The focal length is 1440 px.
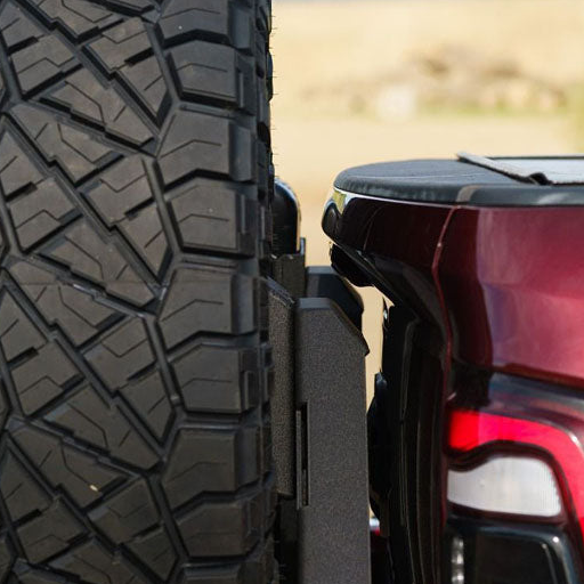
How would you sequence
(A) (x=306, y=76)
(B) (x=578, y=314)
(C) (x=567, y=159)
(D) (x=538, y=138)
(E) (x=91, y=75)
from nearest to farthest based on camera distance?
(B) (x=578, y=314) < (E) (x=91, y=75) < (C) (x=567, y=159) < (D) (x=538, y=138) < (A) (x=306, y=76)

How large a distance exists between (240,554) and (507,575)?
1.44 ft

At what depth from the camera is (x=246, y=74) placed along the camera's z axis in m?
2.19

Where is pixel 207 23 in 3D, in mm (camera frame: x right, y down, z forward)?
(-128, -405, 2161)

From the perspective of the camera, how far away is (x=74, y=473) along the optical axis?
2063 millimetres

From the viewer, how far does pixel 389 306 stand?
2.93 meters

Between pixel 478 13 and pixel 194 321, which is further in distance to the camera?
pixel 478 13

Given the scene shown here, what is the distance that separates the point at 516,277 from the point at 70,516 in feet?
2.41

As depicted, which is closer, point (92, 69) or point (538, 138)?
point (92, 69)

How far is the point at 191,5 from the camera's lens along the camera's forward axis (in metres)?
2.17

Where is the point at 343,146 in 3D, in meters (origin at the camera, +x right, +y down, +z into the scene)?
(1.36, -3.80, 37.49)

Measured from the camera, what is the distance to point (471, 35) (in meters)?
59.9

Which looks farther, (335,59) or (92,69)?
(335,59)

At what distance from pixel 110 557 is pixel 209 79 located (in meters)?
0.71

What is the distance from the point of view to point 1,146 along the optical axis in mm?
2100

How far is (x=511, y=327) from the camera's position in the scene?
1.83 m

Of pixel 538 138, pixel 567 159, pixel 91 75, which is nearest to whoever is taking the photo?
pixel 91 75

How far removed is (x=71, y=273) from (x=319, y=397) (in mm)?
518

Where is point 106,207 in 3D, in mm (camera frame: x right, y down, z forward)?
(-266, -122, 2071)

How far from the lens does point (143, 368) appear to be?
2.05 metres

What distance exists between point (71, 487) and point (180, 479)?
0.16 meters

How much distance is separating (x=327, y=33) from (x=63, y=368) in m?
61.6

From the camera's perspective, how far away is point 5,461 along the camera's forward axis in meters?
2.08
